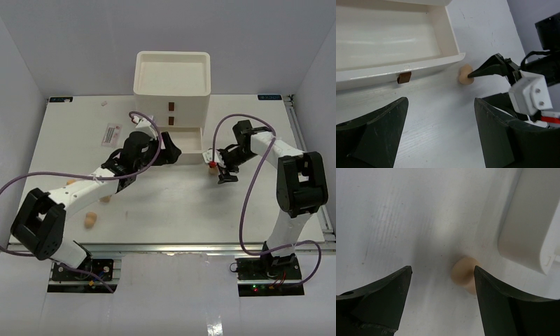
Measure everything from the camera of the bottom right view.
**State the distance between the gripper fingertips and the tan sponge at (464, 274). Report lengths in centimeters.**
2.8

